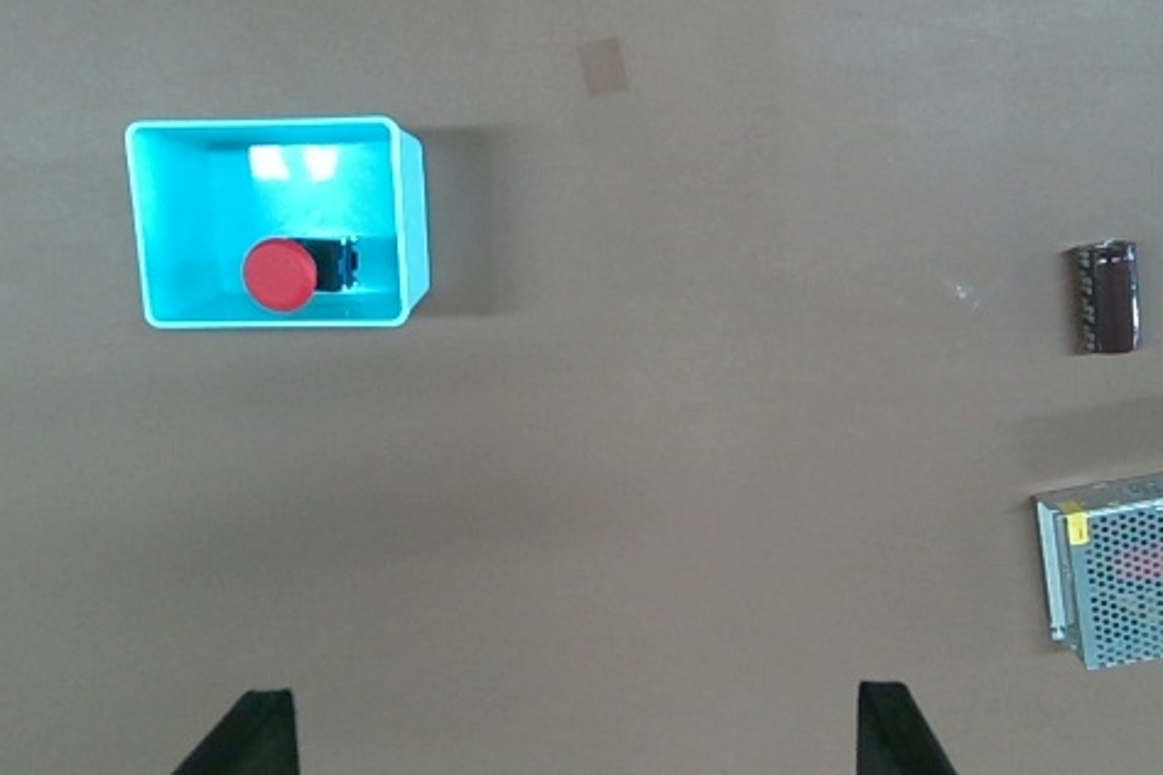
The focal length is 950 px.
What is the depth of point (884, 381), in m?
0.567
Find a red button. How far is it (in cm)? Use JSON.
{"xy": [278, 271], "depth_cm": 49.4}
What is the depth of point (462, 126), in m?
0.551
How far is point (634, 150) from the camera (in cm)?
54.9
